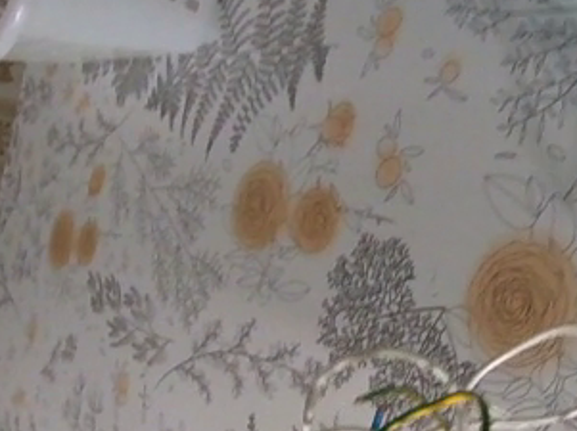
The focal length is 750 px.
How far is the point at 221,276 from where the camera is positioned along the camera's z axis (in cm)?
35.4

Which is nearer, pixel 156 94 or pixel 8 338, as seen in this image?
pixel 156 94

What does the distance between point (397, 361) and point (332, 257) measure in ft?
0.18

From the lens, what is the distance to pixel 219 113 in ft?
1.25

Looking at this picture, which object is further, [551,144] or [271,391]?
[271,391]

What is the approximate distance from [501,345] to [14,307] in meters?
0.42

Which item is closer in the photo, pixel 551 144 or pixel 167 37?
pixel 551 144

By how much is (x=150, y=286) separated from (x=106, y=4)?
0.14 metres

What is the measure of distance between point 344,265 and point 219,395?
9.5 centimetres

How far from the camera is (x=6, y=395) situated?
53.7 centimetres

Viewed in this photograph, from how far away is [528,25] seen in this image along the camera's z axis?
24.1 centimetres

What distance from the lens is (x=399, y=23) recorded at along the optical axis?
0.29 metres

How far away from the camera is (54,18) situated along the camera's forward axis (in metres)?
0.32

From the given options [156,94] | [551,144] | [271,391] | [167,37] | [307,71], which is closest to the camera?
[551,144]

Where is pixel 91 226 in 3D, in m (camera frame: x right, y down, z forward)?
(-0.120, 0.008, 0.475)

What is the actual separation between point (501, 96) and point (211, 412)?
19.1 cm

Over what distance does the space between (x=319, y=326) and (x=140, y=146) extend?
0.20 metres

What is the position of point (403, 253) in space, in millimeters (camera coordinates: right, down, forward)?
(41, 14, 265)

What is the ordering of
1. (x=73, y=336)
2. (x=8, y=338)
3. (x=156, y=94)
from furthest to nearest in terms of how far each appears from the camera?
(x=8, y=338), (x=73, y=336), (x=156, y=94)

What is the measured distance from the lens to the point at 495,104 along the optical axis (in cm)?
24.6

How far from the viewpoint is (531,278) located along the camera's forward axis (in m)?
0.22

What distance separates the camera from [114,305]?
433mm

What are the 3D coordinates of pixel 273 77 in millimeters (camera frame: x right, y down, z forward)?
(-6, -62, 351)
